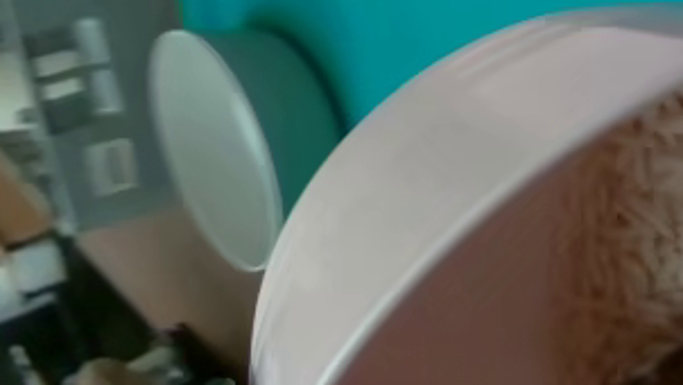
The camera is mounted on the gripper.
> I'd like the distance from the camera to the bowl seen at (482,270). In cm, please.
12.7 cm.
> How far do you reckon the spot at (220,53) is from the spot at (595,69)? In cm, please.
24.9 cm.
